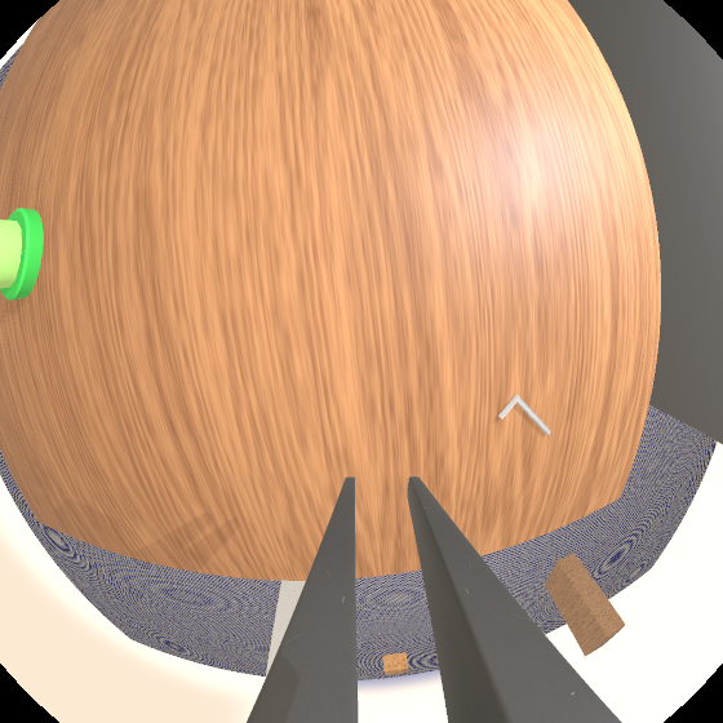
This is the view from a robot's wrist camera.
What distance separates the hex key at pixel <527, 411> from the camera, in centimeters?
Approximately 18.6 cm
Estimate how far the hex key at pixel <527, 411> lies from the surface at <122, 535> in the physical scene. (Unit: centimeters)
Approximately 42.7 cm
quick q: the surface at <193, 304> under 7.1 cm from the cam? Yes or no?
No
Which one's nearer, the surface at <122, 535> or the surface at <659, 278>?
The surface at <659, 278>
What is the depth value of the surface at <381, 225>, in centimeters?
Approximately 15.6 cm
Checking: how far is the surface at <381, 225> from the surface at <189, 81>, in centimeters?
Approximately 19.3 cm
